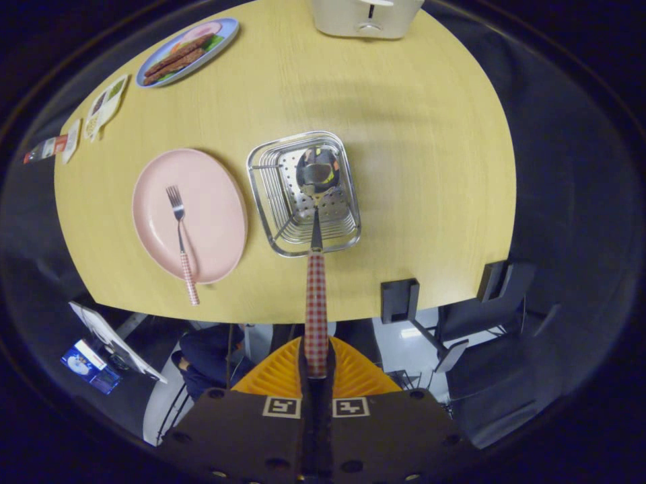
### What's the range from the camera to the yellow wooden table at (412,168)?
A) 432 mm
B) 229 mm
B

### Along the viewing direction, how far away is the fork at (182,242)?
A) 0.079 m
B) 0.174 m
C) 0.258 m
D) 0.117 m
C

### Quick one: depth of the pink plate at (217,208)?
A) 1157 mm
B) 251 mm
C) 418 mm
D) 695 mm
B

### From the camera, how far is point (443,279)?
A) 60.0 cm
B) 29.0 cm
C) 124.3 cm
B

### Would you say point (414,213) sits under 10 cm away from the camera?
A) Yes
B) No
B

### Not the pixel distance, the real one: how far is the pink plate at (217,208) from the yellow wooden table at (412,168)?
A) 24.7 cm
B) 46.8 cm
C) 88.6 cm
A

